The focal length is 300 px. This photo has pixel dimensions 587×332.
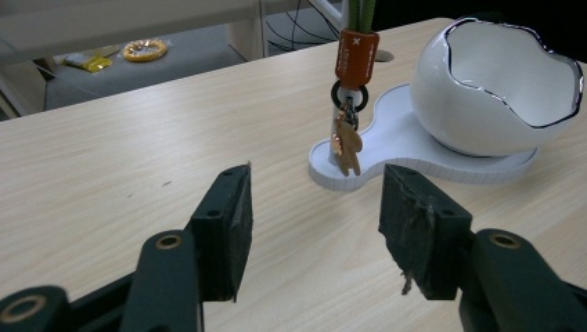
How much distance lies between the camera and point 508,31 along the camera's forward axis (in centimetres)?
28.8

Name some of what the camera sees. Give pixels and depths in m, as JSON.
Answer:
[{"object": "white stand", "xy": [388, 155], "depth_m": 0.293}]

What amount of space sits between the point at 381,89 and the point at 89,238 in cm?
37.2

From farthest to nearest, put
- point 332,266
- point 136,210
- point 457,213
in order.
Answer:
1. point 136,210
2. point 332,266
3. point 457,213

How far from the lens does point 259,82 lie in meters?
0.43

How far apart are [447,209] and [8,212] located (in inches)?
13.44

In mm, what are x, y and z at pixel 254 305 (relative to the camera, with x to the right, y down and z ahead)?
(-27, 93, 201)

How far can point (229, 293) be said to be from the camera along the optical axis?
7.6 cm

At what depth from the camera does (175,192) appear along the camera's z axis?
0.906ft

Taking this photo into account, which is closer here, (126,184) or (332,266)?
(332,266)

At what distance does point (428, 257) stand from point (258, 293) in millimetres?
158

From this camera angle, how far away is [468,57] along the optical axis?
30.7 centimetres

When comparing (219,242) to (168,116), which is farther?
(168,116)

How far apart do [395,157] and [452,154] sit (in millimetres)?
57

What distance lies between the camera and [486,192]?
10.82 inches

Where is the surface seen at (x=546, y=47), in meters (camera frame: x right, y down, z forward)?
(0.239, -0.113, 0.283)

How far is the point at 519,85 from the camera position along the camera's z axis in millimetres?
304

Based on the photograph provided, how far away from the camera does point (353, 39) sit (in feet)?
0.62
